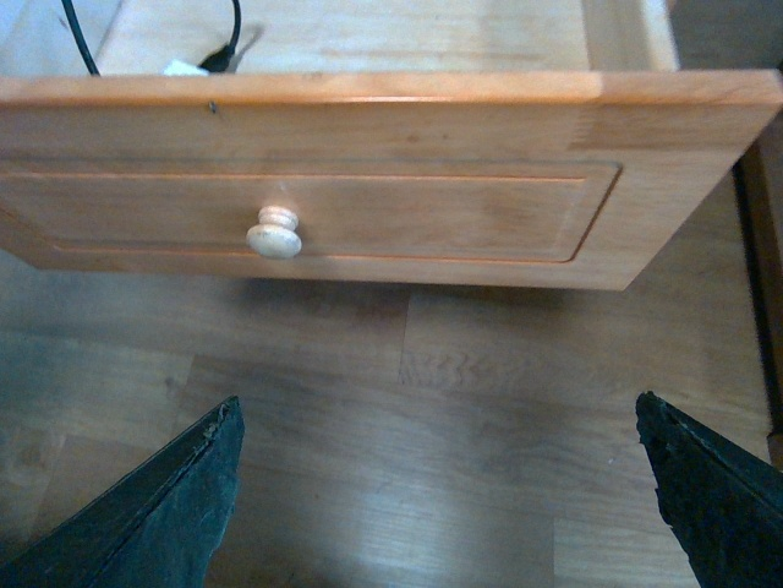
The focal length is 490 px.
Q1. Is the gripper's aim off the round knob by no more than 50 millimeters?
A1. no

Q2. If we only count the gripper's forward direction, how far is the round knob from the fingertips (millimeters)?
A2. 127

